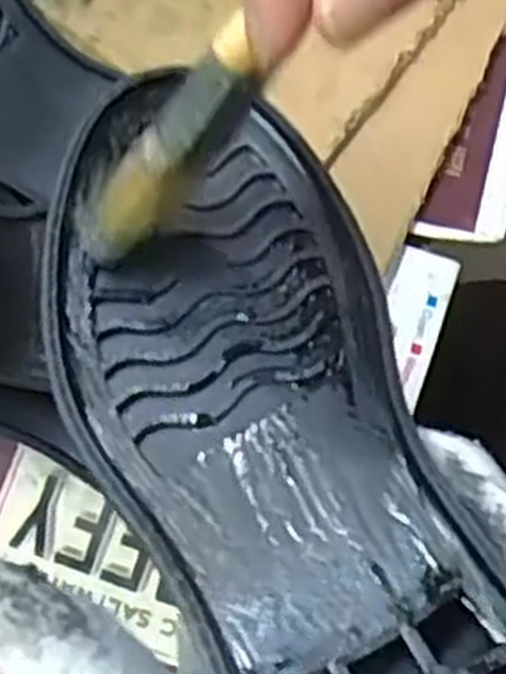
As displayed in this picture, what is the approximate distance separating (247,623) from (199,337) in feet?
0.236

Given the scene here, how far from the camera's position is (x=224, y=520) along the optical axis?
0.211 m

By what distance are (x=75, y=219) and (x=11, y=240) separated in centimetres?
9.5

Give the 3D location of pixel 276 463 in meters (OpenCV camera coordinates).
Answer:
(0.005, 0.027, 0.219)

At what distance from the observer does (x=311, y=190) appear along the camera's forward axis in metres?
0.261

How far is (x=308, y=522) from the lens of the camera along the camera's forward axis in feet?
0.682

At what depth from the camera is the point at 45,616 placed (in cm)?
19.3

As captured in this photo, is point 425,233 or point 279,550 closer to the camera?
point 279,550

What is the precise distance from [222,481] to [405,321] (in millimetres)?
182

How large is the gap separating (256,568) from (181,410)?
0.043m

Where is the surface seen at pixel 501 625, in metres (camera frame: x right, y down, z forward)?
(0.046, 0.053, 0.189)

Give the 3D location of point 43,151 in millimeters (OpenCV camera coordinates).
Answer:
(-73, -65, 370)

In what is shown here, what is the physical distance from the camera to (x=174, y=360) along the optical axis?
0.782 feet

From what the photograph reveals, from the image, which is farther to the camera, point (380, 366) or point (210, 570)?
point (380, 366)

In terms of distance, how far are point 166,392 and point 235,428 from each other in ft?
0.061

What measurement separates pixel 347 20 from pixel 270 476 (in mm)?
93

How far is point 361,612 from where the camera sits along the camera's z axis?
19.3 cm

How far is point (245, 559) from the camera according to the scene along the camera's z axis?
0.204 metres

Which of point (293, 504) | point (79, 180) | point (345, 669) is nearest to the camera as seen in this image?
point (345, 669)

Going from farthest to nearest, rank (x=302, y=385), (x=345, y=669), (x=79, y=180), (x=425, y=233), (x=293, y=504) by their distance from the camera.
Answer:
(x=425, y=233) → (x=79, y=180) → (x=302, y=385) → (x=293, y=504) → (x=345, y=669)

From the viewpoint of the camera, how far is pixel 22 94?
1.259ft

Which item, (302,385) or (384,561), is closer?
(384,561)

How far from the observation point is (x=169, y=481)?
8.59 inches
